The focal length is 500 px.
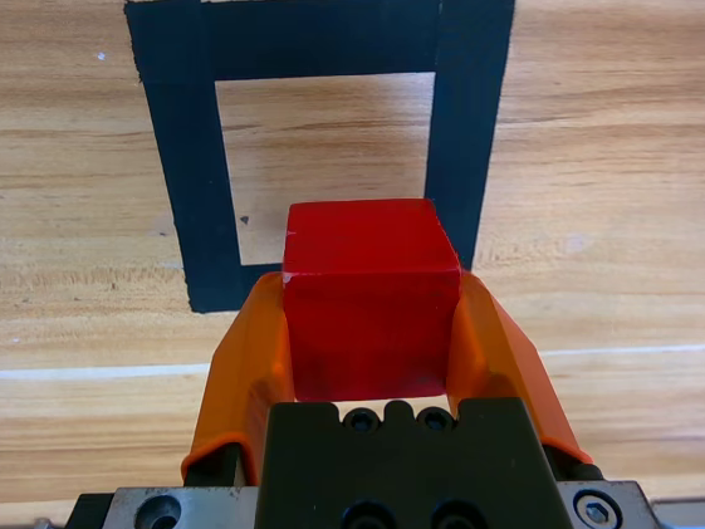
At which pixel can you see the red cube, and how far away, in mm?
(370, 295), 111 mm

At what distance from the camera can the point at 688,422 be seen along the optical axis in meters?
0.236

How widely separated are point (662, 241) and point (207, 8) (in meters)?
0.166

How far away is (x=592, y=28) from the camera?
0.445ft

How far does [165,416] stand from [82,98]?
5.37 inches

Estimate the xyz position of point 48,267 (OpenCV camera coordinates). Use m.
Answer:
(-0.105, 0.001, 0.166)

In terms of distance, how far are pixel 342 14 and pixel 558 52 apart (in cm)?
6.1

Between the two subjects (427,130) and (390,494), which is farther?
(427,130)

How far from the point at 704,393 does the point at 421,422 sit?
0.210 meters

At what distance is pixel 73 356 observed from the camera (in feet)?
0.622

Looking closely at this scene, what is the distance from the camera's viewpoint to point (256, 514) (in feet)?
0.210

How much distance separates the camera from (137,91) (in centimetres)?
13.6

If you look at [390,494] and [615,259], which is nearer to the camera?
[390,494]

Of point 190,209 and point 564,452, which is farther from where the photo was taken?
point 190,209

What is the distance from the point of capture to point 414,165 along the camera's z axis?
6.09 inches

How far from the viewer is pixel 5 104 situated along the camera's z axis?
0.136 meters

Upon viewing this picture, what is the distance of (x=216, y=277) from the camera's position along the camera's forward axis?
0.173 metres

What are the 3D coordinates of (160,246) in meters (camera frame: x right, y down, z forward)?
(-0.065, -0.006, 0.165)
